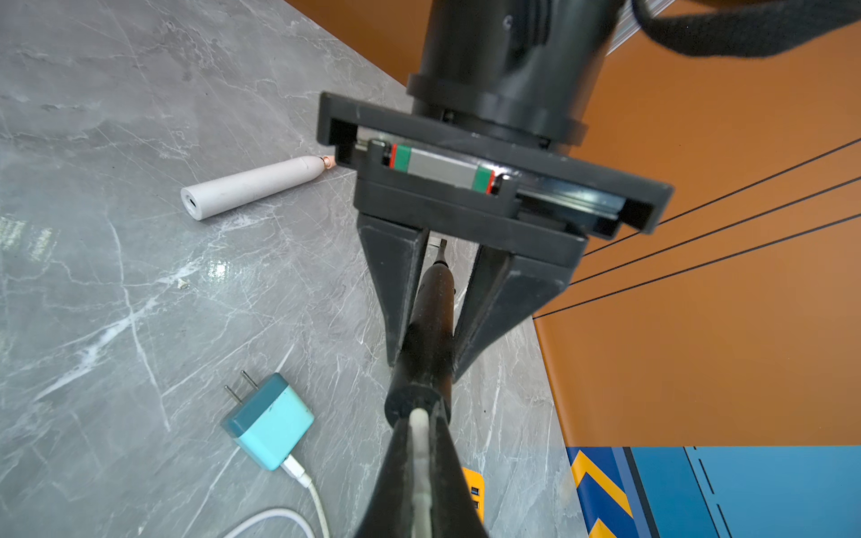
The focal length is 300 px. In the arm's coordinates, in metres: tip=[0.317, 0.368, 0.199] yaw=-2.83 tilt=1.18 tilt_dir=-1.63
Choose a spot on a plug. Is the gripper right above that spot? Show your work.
Plug: pixel (417, 440)
Spot straight below the gripper: (263, 451)
Offset right in the image ≈ -0.010 m (measured parallel to the ground, though from here the point appears right of the landing spot)
Offset up in the image ≈ -0.002 m
Image right, in the arm's axes = (cos(yaw), sin(yaw)) = (cos(-2.83), sin(-2.83)) = (-0.952, -0.307)
Image up, in the arm's axes = (-sin(yaw), cos(yaw)) = (0.307, -0.952)
Move = offset right * image right + offset up * image up = -0.010 * (-0.952, -0.307) + (-0.002) * (0.307, -0.952) = (0.009, 0.005) m
Target = tip + move = (0.317, 0.368) + (0.009, 0.005) = (0.326, 0.373) m
Distance to move = sqrt(0.009^2 + 0.005^2) = 0.010 m
Lined up (within 0.02 m)? 0.010 < 0.02, so yes
